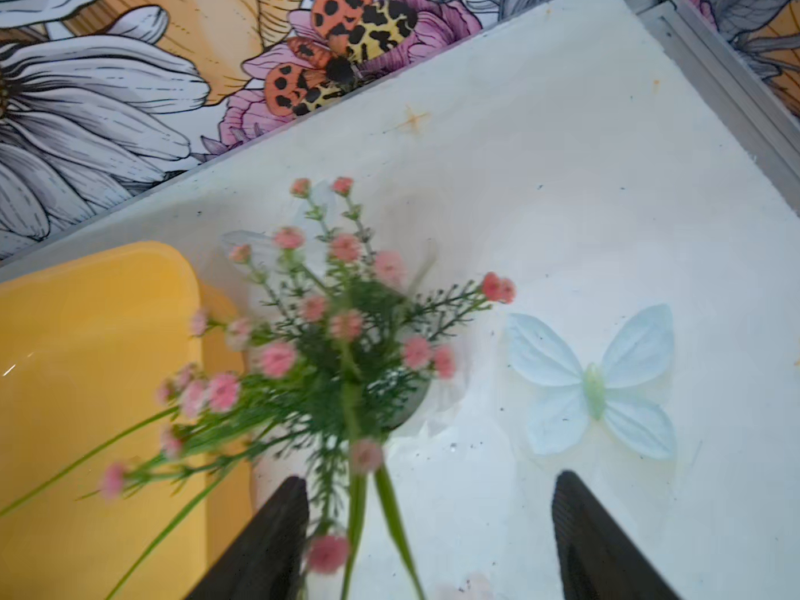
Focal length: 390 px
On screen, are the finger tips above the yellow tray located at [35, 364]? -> No.
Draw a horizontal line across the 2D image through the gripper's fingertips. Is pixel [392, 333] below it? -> No.
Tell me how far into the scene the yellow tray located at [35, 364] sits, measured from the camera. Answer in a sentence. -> The yellow tray located at [35, 364] has a depth from the camera of 12.5 inches.
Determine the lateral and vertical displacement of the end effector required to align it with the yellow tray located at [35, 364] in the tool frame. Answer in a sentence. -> The in-plane displacement from the gripper axis to the yellow tray located at [35, 364] amounts to 12.7 inches left and 4.7 inches down.
